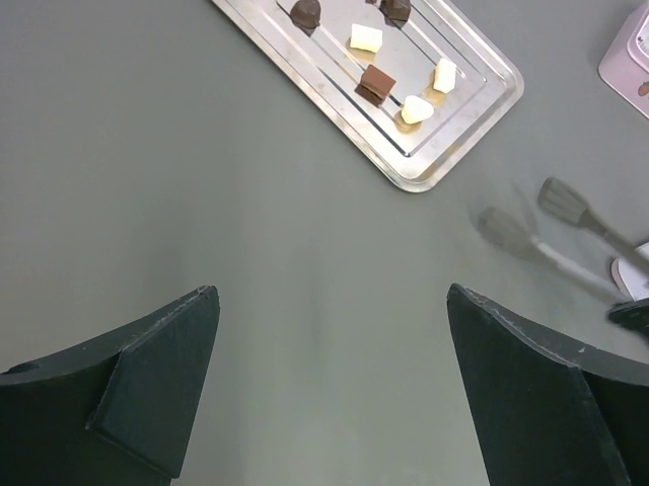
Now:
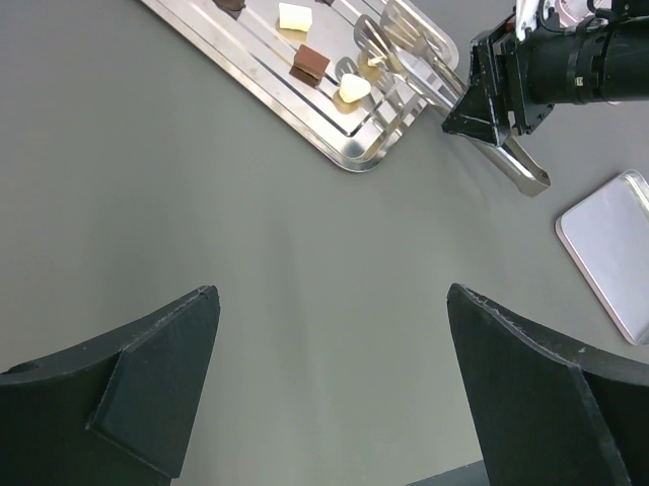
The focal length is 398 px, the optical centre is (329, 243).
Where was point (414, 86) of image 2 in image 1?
[475, 113]
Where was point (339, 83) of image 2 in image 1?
[402, 104]
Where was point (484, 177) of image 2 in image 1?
[539, 210]
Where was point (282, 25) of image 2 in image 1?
[352, 45]
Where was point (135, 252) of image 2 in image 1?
[194, 247]
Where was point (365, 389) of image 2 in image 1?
[399, 409]
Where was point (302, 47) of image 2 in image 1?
[370, 66]
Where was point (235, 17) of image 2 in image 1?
[309, 34]
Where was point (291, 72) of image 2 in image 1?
[356, 90]
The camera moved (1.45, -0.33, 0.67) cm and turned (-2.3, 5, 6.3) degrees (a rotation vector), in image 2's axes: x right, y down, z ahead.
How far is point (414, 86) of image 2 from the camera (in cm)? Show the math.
In image 1: (475, 113)
Lens distortion: small
Without the rotation = (475, 113) rotated by (2.3, -5, -6.3) degrees = (423, 85)
Shift in x = 423 - 414 = 9 px, too small to triangulate
Estimated depth ≈ 46.1 cm
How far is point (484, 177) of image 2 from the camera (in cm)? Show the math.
In image 1: (539, 210)
Lens distortion: small
Without the rotation = (539, 210) rotated by (2.3, -5, -6.3) degrees = (492, 175)
Shift in x = 492 - 484 = 8 px, too small to triangulate
Estimated depth ≈ 47.6 cm
